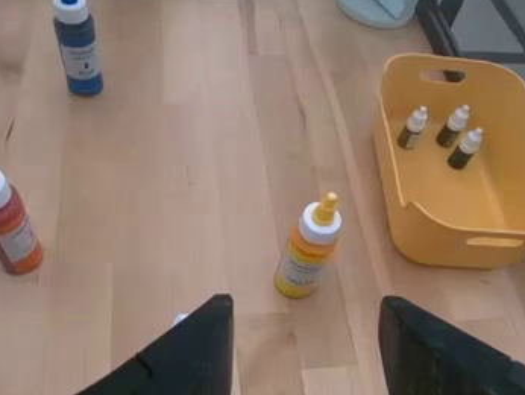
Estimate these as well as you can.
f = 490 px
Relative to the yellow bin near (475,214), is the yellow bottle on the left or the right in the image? left
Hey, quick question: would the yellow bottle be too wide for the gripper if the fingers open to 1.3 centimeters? yes
